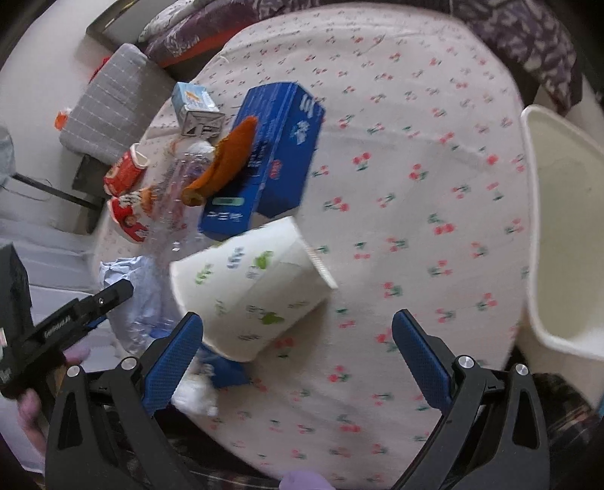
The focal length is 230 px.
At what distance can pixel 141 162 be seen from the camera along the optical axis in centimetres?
30.8

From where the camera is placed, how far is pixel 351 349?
140mm

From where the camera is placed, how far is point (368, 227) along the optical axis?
6.05 inches

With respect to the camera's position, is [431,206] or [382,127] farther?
[382,127]

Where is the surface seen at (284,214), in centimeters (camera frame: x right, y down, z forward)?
(-1.0, -2.8, 18.2)

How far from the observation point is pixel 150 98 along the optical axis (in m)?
0.921

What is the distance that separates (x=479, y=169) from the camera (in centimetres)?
12.4

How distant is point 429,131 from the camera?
14.5 centimetres

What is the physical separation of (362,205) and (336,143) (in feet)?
0.205

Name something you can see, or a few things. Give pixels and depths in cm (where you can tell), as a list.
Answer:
- white paper cup (248,286): 11.6 cm
- blue box (268,158): 15.7 cm
- clear plastic bottle (177,196)
- grey cushioned chair (113,98)
- white bin (558,234)

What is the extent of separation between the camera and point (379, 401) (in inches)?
4.84

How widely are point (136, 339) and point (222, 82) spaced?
36.7cm

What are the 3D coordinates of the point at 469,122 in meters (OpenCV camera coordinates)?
(0.141, -0.105, 0.131)

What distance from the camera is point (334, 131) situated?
0.182 metres

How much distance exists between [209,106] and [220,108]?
2.2 cm

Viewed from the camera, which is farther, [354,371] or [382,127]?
[382,127]

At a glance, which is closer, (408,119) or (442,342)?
(442,342)

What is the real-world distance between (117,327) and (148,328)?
45 mm
